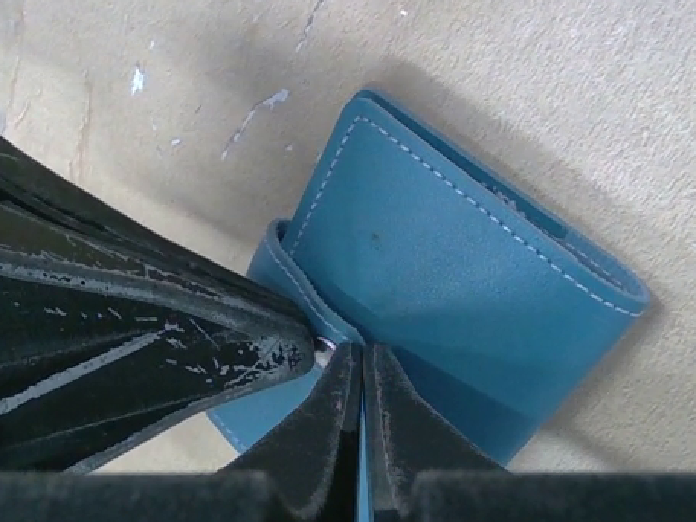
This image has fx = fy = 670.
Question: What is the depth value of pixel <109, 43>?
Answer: roughly 21cm

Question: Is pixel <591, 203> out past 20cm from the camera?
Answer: no

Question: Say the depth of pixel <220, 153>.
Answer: roughly 19cm

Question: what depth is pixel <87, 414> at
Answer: roughly 14cm

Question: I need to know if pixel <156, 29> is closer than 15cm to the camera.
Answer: no

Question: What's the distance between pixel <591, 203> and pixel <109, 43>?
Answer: roughly 15cm

